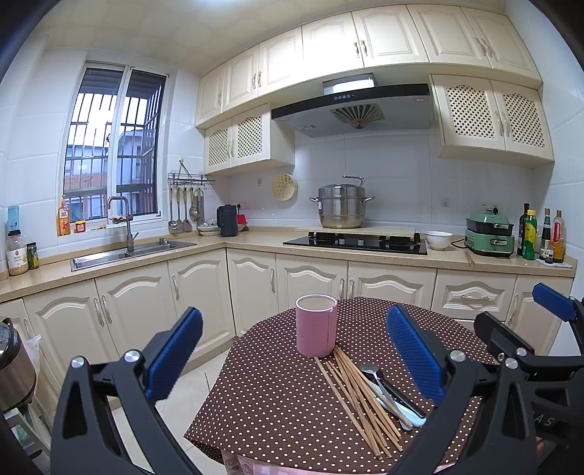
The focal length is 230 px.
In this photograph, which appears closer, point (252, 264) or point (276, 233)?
point (252, 264)

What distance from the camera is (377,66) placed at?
860 millimetres

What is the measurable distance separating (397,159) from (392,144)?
11.4cm

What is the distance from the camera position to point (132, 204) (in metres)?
1.401

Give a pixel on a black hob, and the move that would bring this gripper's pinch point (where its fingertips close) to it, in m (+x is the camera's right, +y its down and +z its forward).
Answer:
[356,243], offset (0.318, -0.043, 0.981)

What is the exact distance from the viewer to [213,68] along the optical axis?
1.471 m

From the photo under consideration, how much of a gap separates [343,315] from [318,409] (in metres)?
0.329

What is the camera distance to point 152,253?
42.56 inches

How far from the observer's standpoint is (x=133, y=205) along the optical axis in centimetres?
140.5

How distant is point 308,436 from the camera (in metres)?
0.223

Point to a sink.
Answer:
(124,252)

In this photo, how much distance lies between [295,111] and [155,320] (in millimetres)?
1357

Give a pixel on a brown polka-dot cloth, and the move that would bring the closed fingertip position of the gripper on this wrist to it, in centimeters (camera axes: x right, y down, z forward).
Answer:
(277,398), offset (-2.5, 20.9, 16.8)

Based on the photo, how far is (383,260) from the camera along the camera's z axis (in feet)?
2.988

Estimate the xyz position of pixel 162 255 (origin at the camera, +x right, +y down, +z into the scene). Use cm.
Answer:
(-68.1, 5.6, 103.6)

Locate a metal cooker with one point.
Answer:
[15,365]

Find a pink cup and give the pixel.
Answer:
(316,325)

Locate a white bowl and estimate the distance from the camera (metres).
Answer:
[438, 240], 0.924 metres

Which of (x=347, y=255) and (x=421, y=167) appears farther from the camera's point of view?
(x=421, y=167)

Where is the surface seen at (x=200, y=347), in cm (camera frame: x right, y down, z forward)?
(-59.6, 65.4, 125.2)

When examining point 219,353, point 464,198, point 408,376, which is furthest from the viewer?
point 219,353

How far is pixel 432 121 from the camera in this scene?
107.2 cm

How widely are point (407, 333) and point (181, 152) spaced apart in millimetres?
1989
